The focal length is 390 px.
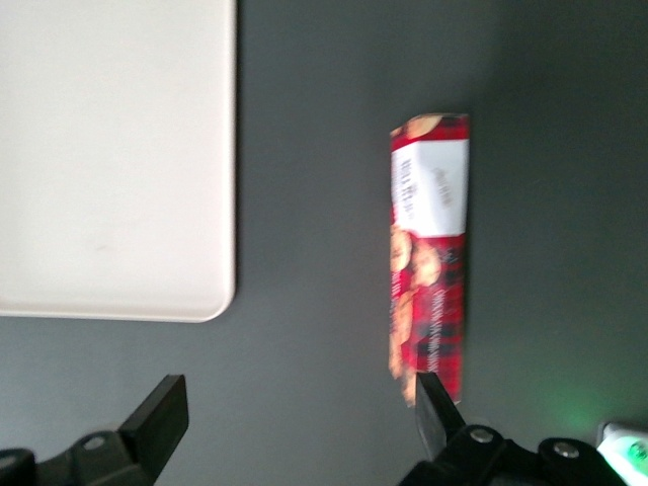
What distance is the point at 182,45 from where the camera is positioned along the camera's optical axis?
0.35m

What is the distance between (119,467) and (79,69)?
1.273 feet

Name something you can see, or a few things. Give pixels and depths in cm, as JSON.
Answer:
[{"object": "tray", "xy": [112, 152], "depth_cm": 36.5}, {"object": "box", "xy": [434, 263], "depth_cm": 32.6}]

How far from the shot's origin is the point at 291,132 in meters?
0.36

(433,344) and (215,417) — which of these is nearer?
(433,344)

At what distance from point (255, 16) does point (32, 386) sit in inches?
16.71

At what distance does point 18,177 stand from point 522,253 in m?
0.48

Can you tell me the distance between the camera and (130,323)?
1.272 feet

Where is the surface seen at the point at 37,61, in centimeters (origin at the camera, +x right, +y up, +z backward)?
(-26.4, 17.1, -35.8)

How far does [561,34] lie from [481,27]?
6.9 centimetres

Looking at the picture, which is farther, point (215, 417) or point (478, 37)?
point (215, 417)

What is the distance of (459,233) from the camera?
330mm

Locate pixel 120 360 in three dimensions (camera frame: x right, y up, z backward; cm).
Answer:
(-20.7, -11.3, -39.3)

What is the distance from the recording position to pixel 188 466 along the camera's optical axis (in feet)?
1.33

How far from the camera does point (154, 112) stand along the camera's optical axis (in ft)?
1.18

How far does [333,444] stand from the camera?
400 millimetres

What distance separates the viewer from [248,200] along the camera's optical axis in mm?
369
